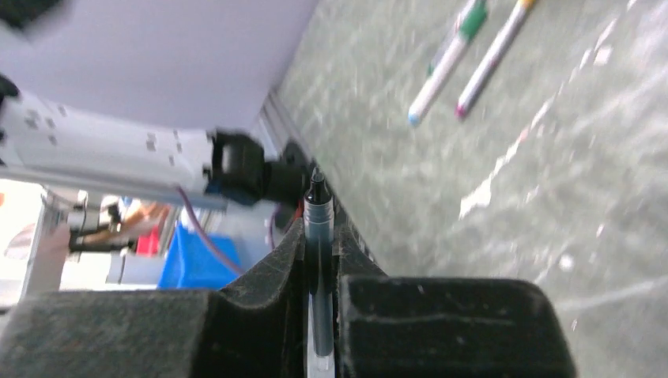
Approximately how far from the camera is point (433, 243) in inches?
12.24

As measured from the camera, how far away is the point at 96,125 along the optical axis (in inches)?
14.48

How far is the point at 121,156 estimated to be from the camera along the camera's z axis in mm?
376

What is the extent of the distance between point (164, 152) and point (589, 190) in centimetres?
40.3

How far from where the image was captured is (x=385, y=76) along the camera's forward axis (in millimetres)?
417

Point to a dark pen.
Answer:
[318, 237]

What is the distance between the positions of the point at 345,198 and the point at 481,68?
0.710ft

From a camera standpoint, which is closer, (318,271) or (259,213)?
(318,271)

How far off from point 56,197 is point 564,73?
1024mm

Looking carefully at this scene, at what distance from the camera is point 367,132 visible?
1.396 feet

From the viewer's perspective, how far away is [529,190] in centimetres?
25.0

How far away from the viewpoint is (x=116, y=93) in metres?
0.63

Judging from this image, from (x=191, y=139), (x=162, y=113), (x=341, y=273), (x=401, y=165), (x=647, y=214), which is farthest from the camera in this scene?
(x=162, y=113)

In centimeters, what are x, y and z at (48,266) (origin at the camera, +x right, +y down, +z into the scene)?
(-70.3, 19.0, 84.9)

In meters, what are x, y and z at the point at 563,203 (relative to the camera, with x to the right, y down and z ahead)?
(0.156, 0.010, 0.229)

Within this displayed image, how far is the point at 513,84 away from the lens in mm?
275

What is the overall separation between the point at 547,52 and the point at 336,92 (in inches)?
11.76

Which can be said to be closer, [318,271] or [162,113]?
[318,271]
